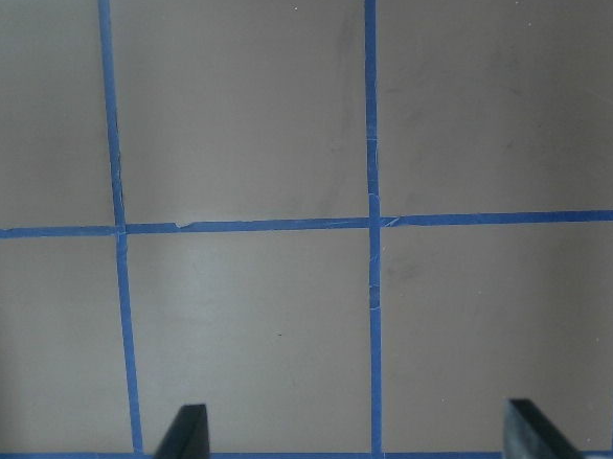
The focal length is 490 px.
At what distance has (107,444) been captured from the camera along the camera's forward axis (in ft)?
1.653

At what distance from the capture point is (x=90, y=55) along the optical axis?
0.457m

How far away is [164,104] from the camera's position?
45.7 centimetres

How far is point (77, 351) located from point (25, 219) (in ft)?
0.464

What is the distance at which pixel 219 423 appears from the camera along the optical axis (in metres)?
0.492

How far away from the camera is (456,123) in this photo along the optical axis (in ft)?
1.443

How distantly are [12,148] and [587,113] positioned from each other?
536mm

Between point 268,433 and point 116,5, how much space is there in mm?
434

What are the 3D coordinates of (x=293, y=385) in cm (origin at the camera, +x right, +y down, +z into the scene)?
(-1.3, 15.5, 48.1)

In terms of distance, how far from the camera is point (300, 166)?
17.91 inches

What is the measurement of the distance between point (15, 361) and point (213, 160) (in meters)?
0.293

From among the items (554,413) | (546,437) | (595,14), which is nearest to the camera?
(546,437)

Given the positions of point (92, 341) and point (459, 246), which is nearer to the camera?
point (459, 246)

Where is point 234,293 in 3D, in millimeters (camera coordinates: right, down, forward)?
(-70, 62, 474)

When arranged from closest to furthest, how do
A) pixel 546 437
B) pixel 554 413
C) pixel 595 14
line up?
pixel 546 437
pixel 595 14
pixel 554 413

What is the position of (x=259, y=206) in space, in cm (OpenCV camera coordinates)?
(-4.4, -2.2, 46.2)

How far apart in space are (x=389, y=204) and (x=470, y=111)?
0.360ft

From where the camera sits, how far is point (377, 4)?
0.432m

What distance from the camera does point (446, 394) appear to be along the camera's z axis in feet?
1.547

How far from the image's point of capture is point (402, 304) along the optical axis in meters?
0.464

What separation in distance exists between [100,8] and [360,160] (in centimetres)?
27.5

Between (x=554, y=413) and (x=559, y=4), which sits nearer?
(x=559, y=4)
